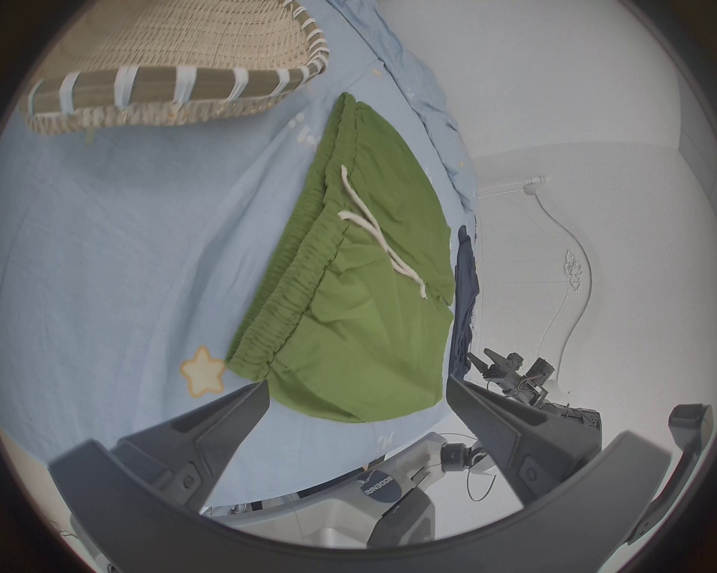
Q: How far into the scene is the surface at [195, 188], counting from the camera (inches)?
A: Around 4.1 in.
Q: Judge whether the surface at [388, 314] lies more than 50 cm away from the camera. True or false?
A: false
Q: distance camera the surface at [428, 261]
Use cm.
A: Roughly 32.0 cm.
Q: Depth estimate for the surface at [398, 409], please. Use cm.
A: It's 26.0 cm away.
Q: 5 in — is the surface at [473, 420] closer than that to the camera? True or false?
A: true
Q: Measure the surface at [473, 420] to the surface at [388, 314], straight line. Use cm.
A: I get 18.3 cm.
